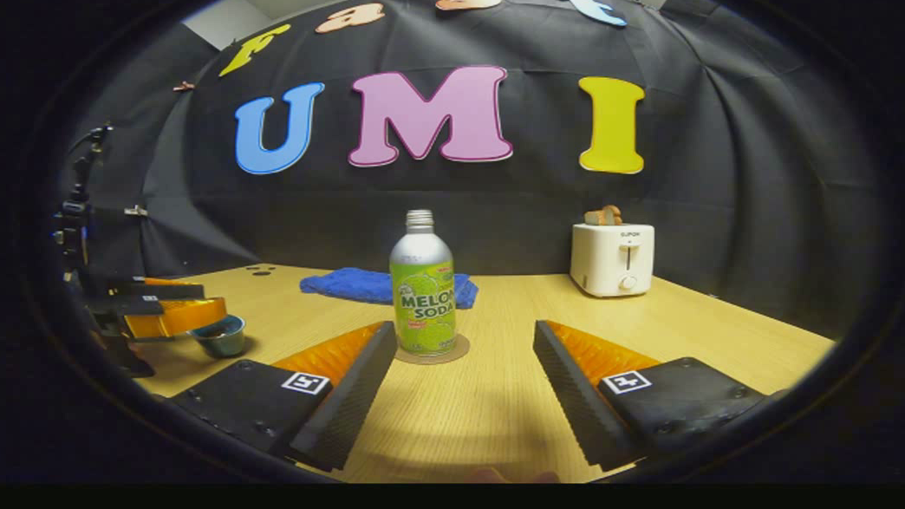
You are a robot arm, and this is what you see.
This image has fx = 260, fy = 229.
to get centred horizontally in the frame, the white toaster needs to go left.
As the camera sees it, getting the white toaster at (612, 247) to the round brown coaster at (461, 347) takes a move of 24.8 centimetres to the left, 12.3 centimetres down and 10.9 centimetres back.
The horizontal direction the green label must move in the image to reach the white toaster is right.
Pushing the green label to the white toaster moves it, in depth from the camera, farther
